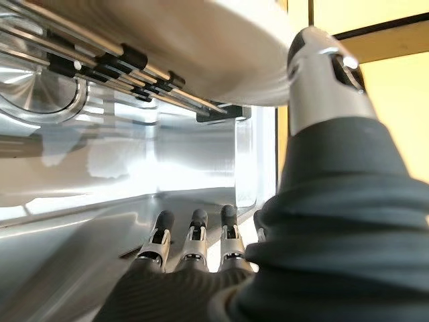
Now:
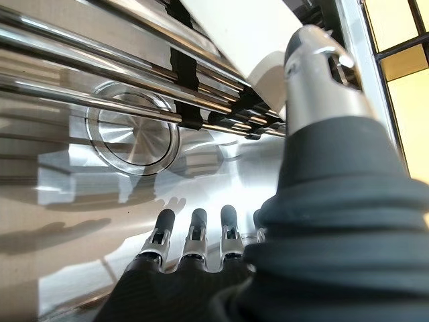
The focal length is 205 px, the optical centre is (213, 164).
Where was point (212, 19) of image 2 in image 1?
out of view
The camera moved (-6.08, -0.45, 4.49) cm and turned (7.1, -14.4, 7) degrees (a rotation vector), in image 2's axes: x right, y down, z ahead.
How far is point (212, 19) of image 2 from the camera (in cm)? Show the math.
Match in image 1: out of view, so can't triangulate
Estimated depth ≈ 11.4 cm
